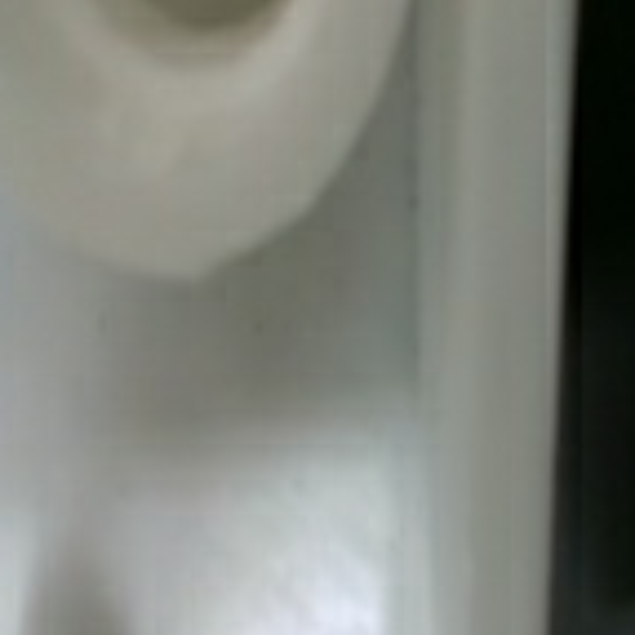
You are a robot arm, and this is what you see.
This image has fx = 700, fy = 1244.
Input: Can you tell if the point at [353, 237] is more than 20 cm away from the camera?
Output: nope
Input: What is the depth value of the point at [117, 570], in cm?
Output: roughly 8.5 cm
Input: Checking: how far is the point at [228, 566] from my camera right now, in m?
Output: roughly 0.085 m
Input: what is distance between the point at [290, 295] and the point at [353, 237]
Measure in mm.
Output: roughly 8 mm
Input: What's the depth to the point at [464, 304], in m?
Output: roughly 0.080 m
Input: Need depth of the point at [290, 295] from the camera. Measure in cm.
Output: roughly 7.9 cm
